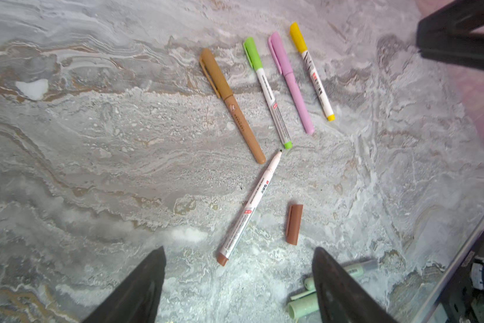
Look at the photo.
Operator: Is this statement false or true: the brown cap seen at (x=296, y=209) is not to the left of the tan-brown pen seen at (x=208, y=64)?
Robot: true
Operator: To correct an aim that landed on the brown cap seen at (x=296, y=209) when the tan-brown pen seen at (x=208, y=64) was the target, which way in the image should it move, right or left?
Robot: left
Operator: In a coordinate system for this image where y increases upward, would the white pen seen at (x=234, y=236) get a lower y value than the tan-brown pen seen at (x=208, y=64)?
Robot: yes
